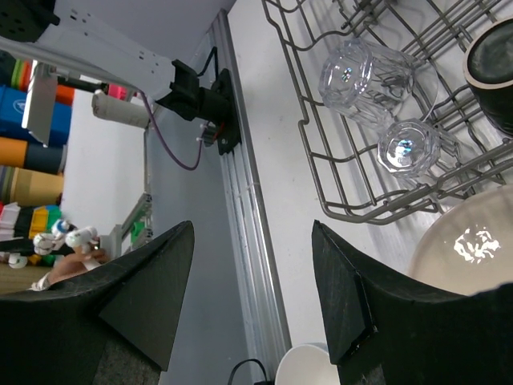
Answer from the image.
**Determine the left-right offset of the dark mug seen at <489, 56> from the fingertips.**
15.5 cm right.

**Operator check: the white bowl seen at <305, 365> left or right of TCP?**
Right.

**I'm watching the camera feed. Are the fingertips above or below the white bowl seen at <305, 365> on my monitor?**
Above.

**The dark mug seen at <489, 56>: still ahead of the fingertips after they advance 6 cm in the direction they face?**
Yes.

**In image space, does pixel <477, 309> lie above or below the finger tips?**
Below.

